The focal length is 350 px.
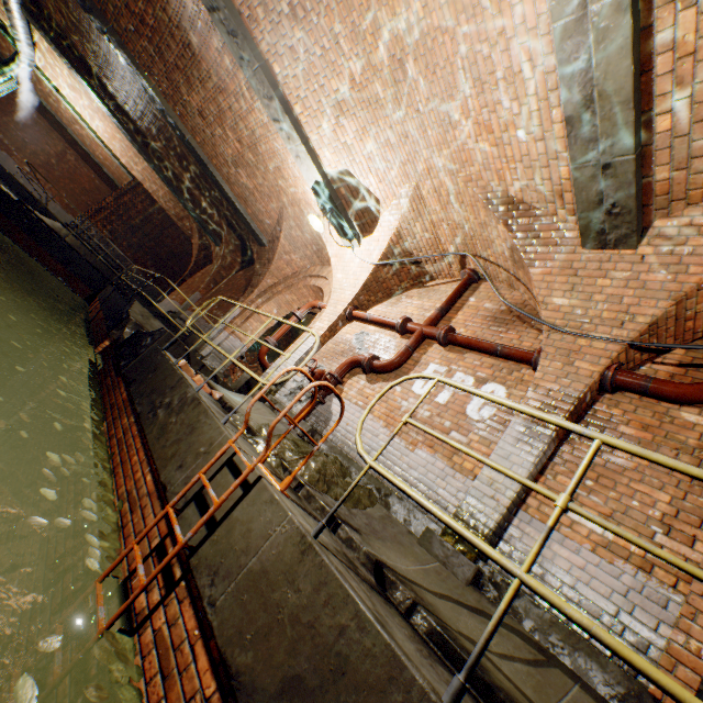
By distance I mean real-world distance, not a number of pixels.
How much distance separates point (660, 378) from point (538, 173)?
274 cm

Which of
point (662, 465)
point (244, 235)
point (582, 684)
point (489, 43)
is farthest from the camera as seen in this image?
point (244, 235)

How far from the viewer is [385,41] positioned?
4.57 meters

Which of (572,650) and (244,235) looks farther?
(244,235)

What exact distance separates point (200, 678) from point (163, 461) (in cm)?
192

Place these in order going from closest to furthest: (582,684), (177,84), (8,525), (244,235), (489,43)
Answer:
(582,684) < (489,43) < (8,525) < (177,84) < (244,235)

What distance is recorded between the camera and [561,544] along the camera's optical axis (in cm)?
332

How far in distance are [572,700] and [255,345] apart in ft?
48.1

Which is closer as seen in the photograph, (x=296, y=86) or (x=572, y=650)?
(x=572, y=650)

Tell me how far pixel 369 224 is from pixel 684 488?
6238mm

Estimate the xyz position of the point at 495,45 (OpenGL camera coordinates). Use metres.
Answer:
(1.50, 3.18, -3.65)

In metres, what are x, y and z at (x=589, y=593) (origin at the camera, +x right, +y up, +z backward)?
(2.03, -2.06, -3.00)

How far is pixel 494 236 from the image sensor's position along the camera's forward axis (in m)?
5.50

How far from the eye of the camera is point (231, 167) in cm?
979

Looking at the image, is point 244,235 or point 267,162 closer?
point 267,162

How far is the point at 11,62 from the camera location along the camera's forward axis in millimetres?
13898

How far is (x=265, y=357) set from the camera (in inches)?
348

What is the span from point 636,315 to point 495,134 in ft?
8.91

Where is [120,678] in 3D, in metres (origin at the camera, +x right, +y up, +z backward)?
(-1.27, -1.79, -1.93)

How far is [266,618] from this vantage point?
1.81 meters

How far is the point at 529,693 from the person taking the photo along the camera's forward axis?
7.16 ft

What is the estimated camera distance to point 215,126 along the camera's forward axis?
891 centimetres

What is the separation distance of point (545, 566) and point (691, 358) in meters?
2.80
